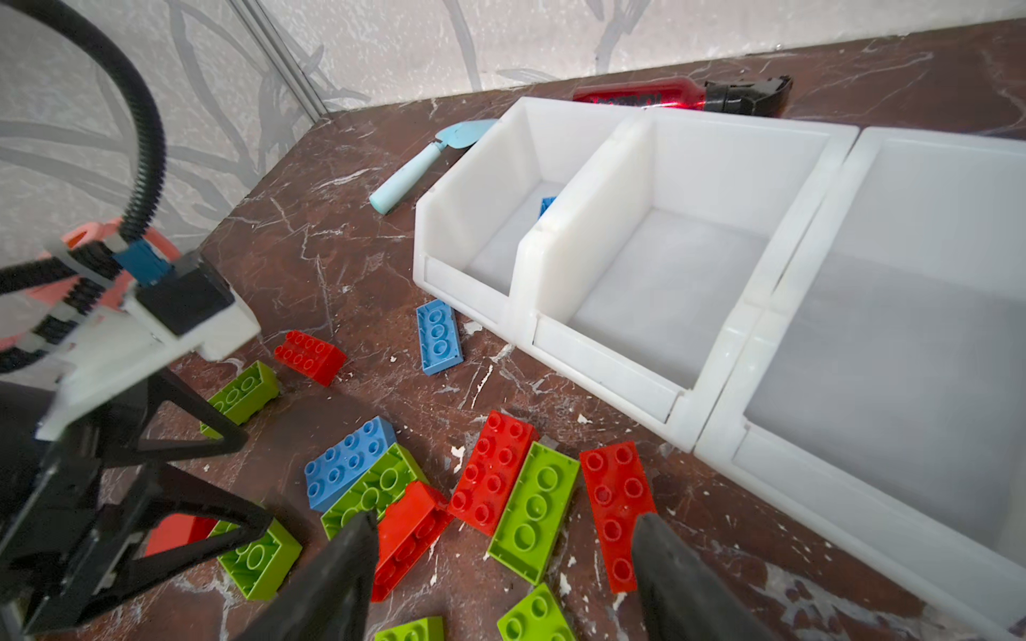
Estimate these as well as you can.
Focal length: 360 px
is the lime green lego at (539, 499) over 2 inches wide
no
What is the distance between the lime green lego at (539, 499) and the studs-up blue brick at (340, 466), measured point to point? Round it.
6 inches
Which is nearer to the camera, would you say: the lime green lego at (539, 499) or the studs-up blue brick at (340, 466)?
the lime green lego
